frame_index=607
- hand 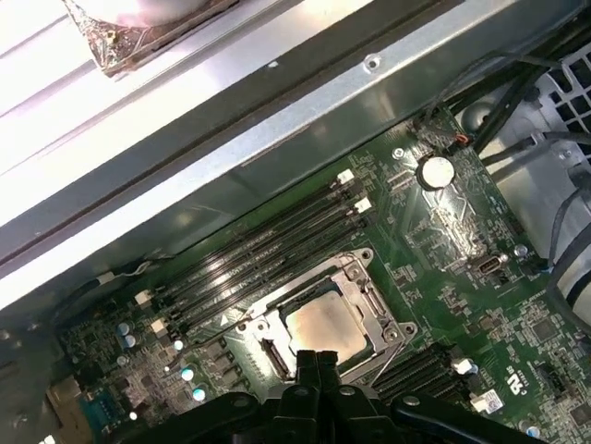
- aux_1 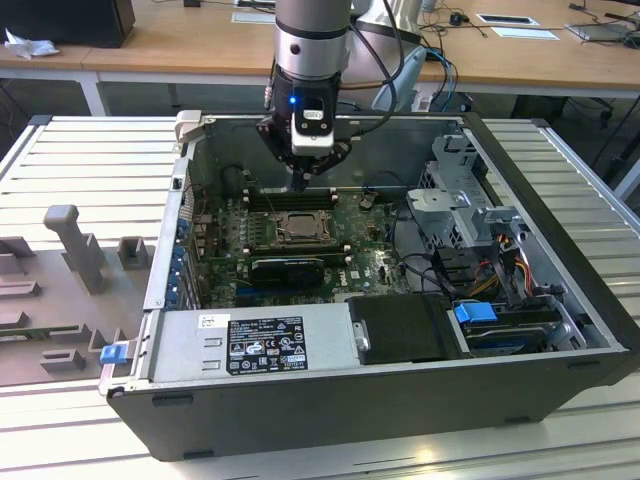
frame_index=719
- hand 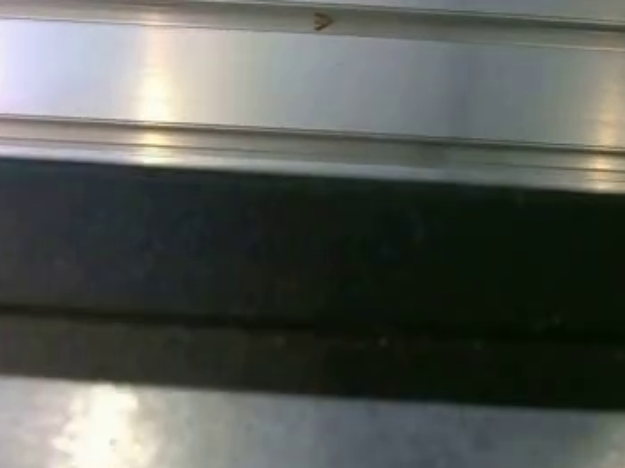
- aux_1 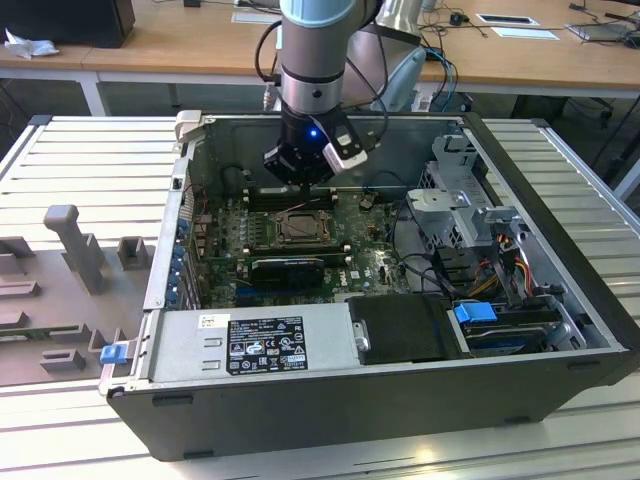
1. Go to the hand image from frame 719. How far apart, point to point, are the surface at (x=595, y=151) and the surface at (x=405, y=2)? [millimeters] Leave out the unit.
76
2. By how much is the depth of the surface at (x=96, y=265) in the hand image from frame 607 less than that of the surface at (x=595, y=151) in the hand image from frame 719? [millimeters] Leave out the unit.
48
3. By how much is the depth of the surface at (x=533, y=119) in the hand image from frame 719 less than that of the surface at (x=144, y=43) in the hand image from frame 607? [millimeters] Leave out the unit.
45
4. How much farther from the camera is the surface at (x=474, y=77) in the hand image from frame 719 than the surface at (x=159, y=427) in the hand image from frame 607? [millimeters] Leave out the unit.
124
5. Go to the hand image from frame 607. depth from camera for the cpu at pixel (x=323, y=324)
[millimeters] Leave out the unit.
232
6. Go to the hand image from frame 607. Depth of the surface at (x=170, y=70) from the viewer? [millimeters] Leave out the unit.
273
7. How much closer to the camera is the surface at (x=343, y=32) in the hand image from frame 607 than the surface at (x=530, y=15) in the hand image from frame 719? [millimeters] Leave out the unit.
124
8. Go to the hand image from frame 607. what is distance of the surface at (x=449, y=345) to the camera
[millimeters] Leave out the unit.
231
